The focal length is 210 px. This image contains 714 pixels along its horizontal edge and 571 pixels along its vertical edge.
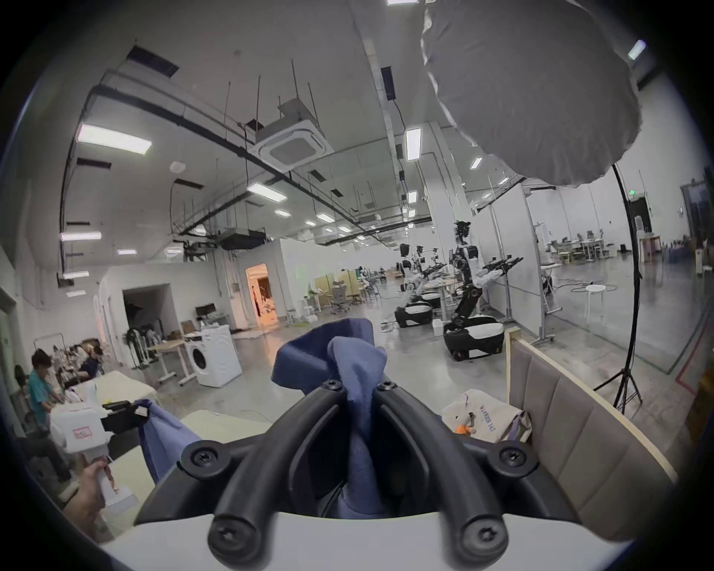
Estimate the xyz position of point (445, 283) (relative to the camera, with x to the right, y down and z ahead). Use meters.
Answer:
(1.514, -0.050, 3.422)

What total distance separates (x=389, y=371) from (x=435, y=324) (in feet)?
4.124

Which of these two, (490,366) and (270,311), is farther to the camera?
(270,311)

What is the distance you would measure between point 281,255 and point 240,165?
326.2 cm

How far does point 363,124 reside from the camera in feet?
15.528

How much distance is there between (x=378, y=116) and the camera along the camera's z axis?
176.09 inches

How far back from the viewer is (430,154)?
522.5 centimetres

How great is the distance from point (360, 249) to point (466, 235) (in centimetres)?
563.4

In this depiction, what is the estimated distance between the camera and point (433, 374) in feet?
6.676

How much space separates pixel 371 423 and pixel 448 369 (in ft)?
7.713

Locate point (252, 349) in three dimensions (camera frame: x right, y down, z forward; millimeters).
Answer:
(-2411, 1483, 4387)

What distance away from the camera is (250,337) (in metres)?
5.509

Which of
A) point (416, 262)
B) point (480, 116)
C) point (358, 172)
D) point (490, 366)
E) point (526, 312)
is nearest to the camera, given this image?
point (480, 116)

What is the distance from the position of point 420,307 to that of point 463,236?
1972 millimetres

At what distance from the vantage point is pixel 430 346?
9.202ft

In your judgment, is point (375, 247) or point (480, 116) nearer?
point (480, 116)

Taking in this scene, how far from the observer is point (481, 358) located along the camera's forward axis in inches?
79.21

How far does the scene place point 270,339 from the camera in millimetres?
5132

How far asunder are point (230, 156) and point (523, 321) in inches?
287.70

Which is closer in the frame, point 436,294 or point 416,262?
point 416,262

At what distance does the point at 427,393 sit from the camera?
5.715ft

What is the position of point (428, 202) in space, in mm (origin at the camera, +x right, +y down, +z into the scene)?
(2102, -2426, 5643)

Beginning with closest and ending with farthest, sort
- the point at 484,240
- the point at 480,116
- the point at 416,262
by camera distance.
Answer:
1. the point at 480,116
2. the point at 484,240
3. the point at 416,262
